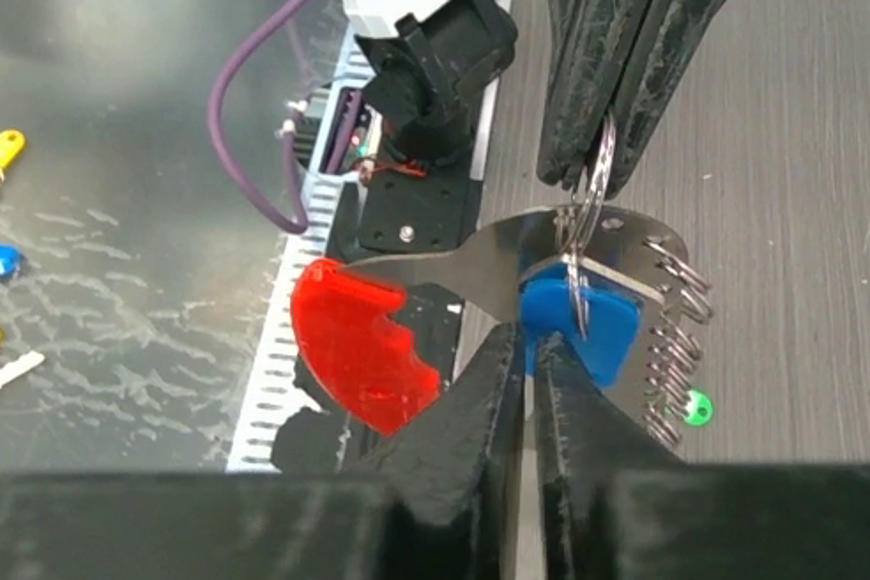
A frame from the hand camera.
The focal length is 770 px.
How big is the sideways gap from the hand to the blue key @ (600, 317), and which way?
Right: 1.3 cm
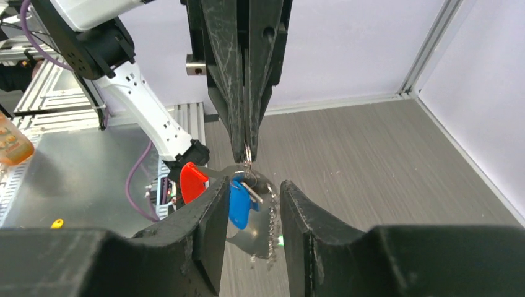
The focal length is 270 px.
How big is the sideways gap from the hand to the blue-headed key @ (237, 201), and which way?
Left: 1.2 cm
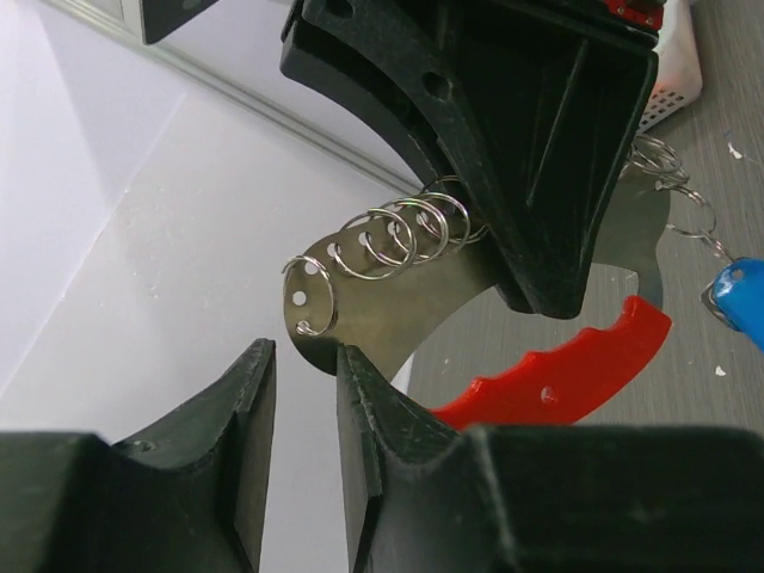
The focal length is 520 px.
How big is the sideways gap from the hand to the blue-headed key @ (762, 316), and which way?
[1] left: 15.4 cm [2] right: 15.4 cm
2
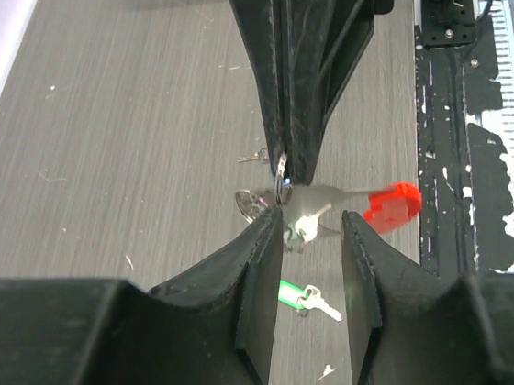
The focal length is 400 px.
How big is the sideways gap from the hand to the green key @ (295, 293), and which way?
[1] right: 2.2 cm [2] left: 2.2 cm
2
